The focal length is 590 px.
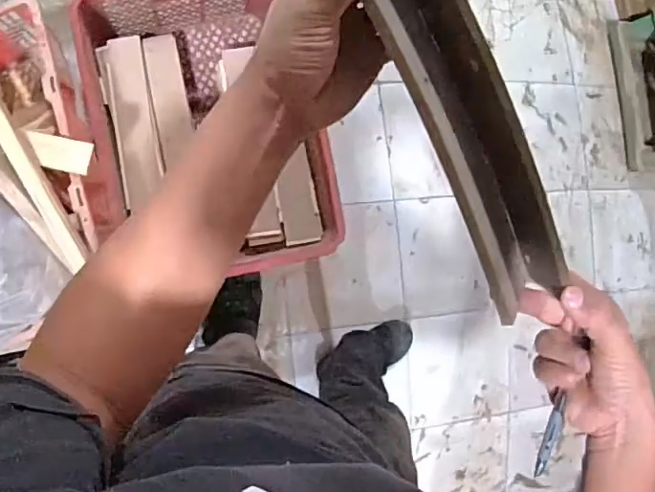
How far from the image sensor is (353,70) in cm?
38.2

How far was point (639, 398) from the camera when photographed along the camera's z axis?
1.311 ft

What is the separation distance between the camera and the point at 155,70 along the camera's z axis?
1.138 metres

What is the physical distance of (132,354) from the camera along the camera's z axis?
1.142ft

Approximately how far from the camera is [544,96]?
155.8 cm

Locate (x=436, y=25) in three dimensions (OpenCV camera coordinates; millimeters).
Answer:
(74, -143, 361)

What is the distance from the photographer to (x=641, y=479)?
0.386 m

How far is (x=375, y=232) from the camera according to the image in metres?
1.472

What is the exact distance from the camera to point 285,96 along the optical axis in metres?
0.357

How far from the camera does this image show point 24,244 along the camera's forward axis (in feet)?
2.315

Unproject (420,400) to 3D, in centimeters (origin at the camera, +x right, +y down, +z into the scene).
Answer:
(25.2, 39.8, 151.1)

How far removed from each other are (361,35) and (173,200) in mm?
163

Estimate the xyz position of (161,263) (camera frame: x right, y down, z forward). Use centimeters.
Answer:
(-10.2, 1.0, 35.5)
